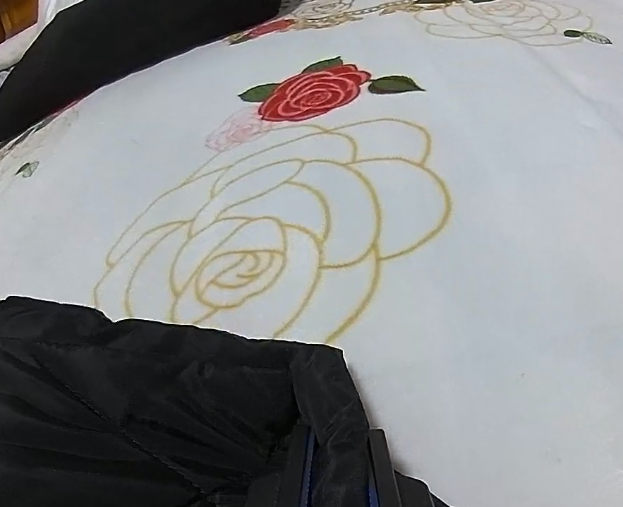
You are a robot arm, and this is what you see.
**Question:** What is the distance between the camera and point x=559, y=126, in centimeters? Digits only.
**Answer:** 22.0

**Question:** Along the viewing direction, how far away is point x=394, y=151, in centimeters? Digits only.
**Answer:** 23.4

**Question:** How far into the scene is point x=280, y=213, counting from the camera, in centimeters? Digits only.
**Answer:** 22.1

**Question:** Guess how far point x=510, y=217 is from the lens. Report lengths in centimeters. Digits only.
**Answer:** 17.9

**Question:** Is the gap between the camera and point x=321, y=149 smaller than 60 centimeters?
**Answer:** yes

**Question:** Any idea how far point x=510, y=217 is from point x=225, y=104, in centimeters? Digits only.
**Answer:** 25.6

